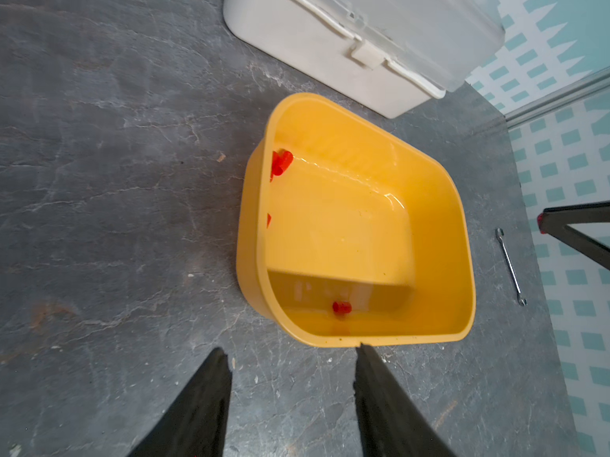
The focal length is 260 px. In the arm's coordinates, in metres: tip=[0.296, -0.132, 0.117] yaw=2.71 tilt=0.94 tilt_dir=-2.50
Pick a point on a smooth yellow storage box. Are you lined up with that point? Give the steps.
Smooth yellow storage box: pixel (364, 239)
Where the gripper would land if lowered vertically: (203, 337)
Error right in the image ≈ 0.159 m
Error up in the image ≈ 0.082 m
Image right, in the arm's axes = (cos(yaw), sin(yaw)) = (cos(2.71), sin(2.71)) = (-0.908, 0.418)
Image up, in the arm's axes = (-sin(yaw), cos(yaw)) = (-0.418, -0.908)
Move = error right × image right + error up × image up = 0.159 × (-0.908, 0.418) + 0.082 × (-0.418, -0.908) = (-0.179, -0.008) m
Target = tip + move = (0.296, -0.132) + (-0.179, -0.008) = (0.117, -0.140) m
Length of the move = √((-0.179)² + (-0.008)²) = 0.179 m
Lined up (within 0.02 m)? 0.179 ≥ 0.02, so no
